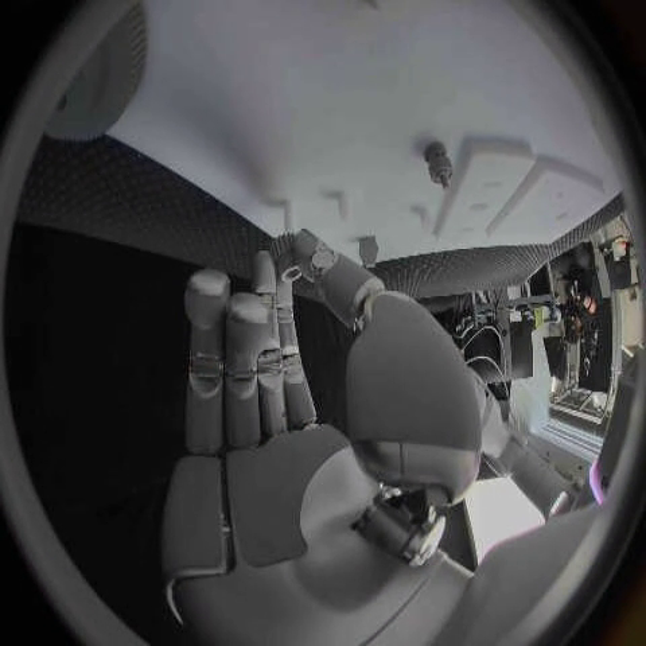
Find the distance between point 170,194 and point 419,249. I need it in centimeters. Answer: 26.5
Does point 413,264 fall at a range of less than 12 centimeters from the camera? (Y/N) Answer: N.
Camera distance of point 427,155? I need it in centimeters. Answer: 7.7
